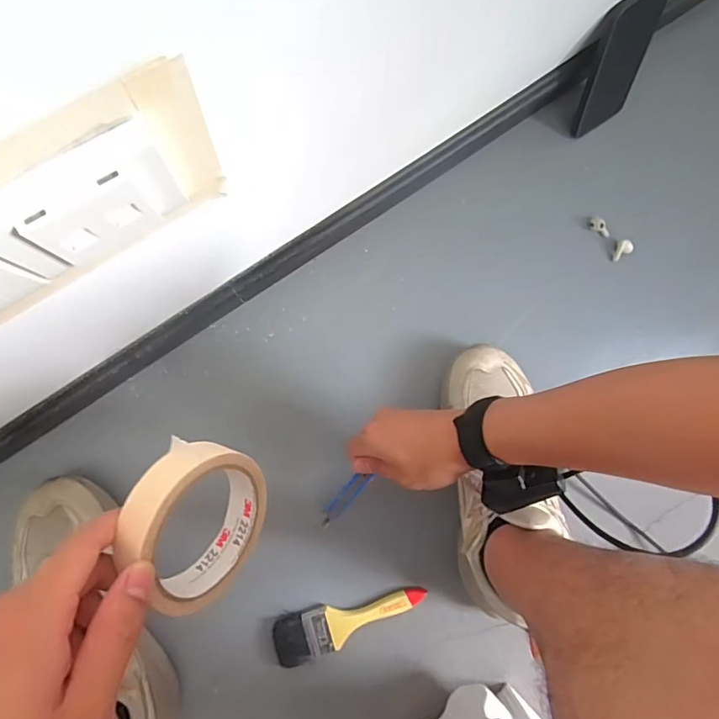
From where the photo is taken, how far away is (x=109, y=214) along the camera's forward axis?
229 mm

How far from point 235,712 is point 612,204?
104.8 cm

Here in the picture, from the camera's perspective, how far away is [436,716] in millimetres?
566

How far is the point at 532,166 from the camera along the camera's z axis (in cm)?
61.8

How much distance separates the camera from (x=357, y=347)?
1.936ft

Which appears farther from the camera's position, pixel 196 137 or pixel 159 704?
pixel 159 704

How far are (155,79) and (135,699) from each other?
525 millimetres

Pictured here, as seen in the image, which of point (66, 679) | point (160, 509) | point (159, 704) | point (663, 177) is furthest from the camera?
point (663, 177)

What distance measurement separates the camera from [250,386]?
58.9 centimetres

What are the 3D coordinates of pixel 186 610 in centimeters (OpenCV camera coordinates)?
(-10.2, 14.7, 29.9)

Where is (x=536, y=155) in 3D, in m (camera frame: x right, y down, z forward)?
(0.221, -0.257, 0.612)

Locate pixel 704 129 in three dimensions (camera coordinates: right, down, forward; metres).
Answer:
(0.596, -0.400, 0.848)

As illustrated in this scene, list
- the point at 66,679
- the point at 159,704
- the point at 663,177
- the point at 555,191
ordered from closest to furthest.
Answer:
the point at 66,679, the point at 159,704, the point at 555,191, the point at 663,177

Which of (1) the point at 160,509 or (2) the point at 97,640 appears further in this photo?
(1) the point at 160,509

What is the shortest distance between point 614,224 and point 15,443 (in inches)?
41.61

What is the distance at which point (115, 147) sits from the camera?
0.662 ft

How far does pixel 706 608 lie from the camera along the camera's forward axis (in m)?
0.221

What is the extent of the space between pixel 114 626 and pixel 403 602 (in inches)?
15.80

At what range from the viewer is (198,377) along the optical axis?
58.2 cm

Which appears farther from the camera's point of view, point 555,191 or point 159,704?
point 555,191

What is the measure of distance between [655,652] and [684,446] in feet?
0.390

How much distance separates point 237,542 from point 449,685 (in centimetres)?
38.0

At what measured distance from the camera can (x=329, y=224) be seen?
1.721 ft
